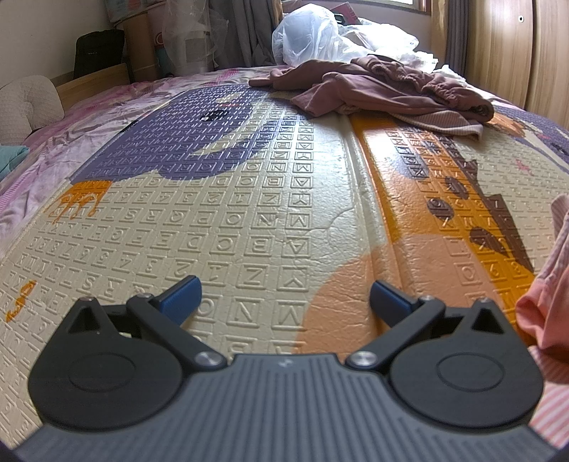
I need the actual distance from pixel column 196, row 91 to pixel column 320, row 75, not the on-screen one. (in m) Just the number. 0.319
What's the distance to pixel column 260, row 50 from the camera position (m)? Just the number. 1.286
What distance separates pixel column 445, row 299 from the camera (m)? Just the number. 0.133
distance camera pixel column 181, row 62
(in m) Just the number. 1.195
Does pixel column 393, row 31 lie farther from the camera than pixel column 91, row 325? yes
Tell me how far into the scene pixel column 196, row 91 sits, measured from the camera. (in m) Just the number. 0.576
